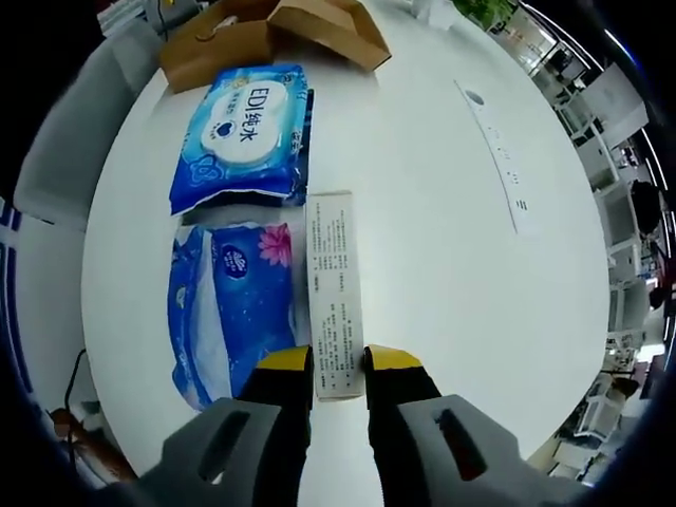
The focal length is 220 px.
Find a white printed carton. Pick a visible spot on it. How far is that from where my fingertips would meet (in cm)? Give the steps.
Where the fingertips would meet: at (357, 340), depth ~ 12.8 cm
White printed carton: at (335, 296), depth ~ 11.8 cm
Forward = object depth - fingertip depth = 11.8 - 12.8 = -1.0 cm
Right of the fingertips ~ -1.3 cm
Down from the fingertips ~ -3.1 cm
Distance = sqrt(forward**2 + right**2 + down**2) = sqrt((-1.0)**2 + (-1.3)**2 + (-3.1)**2) = 3.5 cm
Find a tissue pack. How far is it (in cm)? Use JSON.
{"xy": [238, 301], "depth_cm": 11.3}
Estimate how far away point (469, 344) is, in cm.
18.2
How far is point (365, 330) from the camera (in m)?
0.17
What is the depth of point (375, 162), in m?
0.21
